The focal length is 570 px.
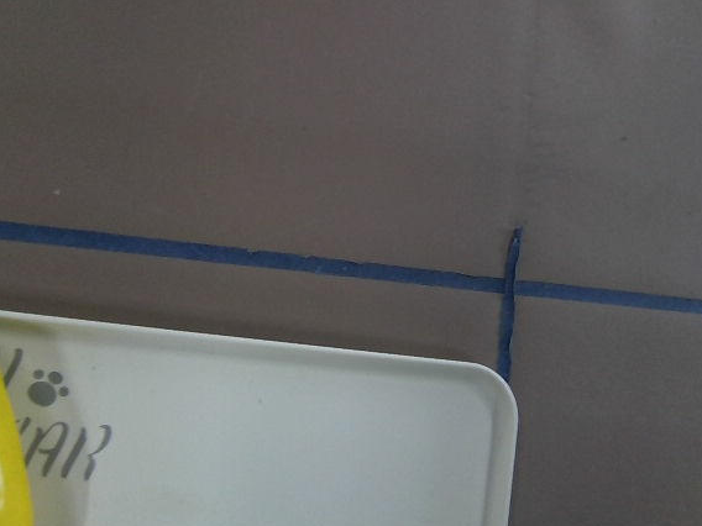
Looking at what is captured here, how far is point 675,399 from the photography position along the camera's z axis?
1.287 feet

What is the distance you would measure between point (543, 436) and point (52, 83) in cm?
36.3

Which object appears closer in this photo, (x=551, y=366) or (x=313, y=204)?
(x=313, y=204)

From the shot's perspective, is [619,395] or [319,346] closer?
[319,346]

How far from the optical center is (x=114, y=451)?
314 mm

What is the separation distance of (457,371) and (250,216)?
6.18 inches

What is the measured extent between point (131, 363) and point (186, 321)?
0.119ft

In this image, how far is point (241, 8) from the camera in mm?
348

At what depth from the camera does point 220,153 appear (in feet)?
1.113

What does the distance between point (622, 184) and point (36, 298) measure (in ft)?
1.229

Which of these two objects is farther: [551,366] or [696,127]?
[696,127]

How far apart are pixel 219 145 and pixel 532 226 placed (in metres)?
0.206

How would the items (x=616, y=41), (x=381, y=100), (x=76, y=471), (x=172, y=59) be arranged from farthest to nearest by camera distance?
1. (x=616, y=41)
2. (x=381, y=100)
3. (x=172, y=59)
4. (x=76, y=471)

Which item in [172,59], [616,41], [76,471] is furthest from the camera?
[616,41]

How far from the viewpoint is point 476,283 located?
1.206ft

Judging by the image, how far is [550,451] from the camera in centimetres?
36.9

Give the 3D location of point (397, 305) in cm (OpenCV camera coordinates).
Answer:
(2.9, 2.6, 35.5)

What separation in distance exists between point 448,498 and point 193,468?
0.152 metres

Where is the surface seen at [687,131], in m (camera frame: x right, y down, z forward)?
(0.243, -0.095, 0.411)

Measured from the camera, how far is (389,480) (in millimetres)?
344

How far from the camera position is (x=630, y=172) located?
398 mm

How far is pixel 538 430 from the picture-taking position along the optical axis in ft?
1.210

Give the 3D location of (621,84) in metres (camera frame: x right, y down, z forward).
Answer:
(0.190, -0.126, 0.401)
